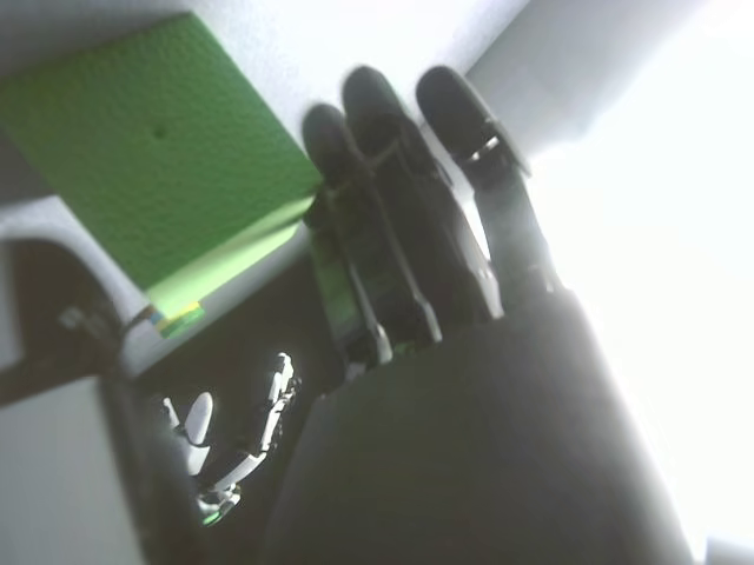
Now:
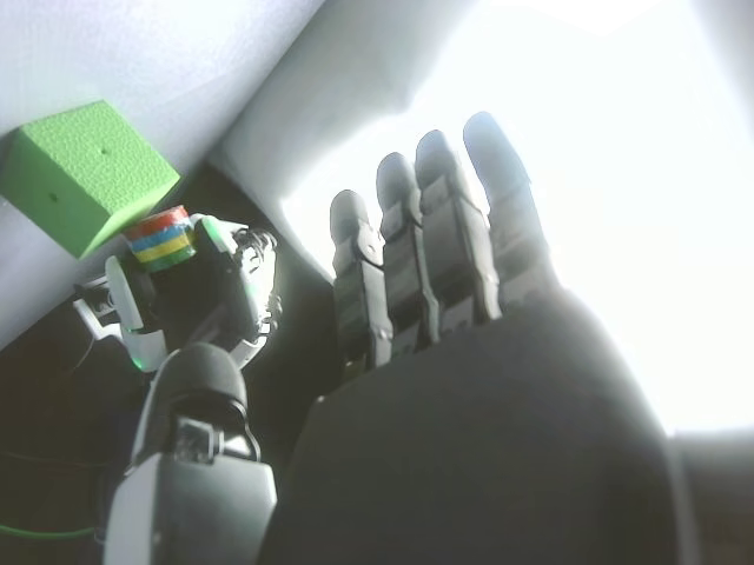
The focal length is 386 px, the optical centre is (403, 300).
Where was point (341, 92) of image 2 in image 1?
[507, 124]
